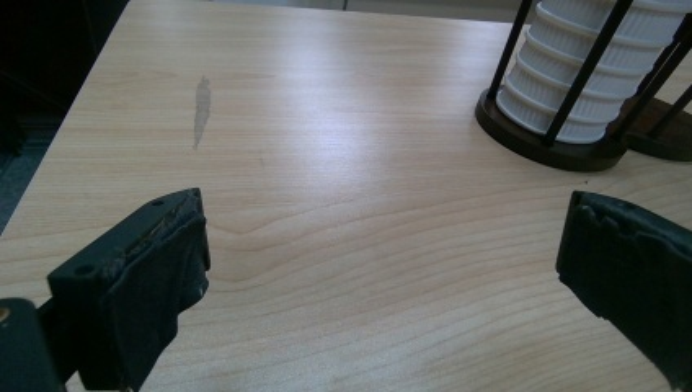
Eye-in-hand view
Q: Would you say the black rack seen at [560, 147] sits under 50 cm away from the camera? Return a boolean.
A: True
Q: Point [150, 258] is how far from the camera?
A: Maybe 6.5 cm.
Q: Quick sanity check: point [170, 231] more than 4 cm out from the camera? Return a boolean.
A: True
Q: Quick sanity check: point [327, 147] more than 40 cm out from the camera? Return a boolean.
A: False
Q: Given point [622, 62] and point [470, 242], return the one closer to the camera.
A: Point [470, 242] is nearer.
